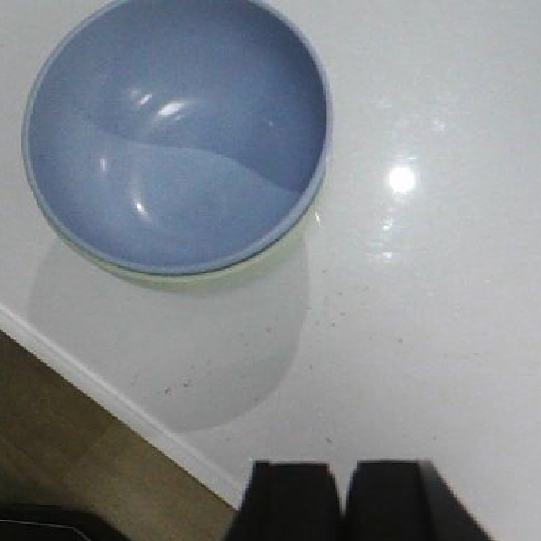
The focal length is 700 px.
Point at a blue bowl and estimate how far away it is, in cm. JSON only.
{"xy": [178, 117], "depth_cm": 35.6}
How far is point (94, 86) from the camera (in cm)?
32.9
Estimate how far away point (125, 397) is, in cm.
33.2
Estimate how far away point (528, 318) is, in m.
0.352
